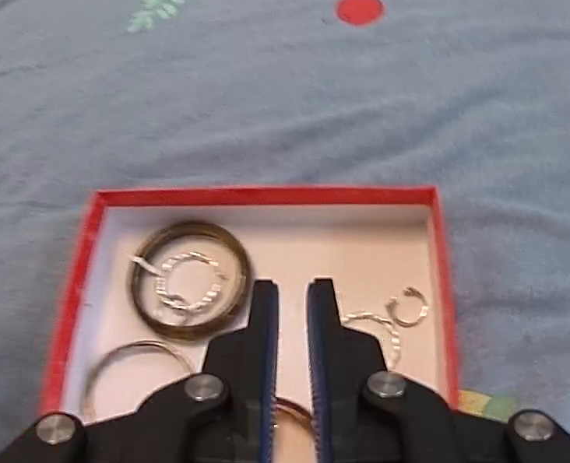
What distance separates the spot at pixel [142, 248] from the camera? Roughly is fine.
11 in
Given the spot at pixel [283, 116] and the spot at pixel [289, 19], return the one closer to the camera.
the spot at pixel [283, 116]
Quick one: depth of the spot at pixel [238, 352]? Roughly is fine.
4 in
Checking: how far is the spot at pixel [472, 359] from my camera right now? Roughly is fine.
9 in
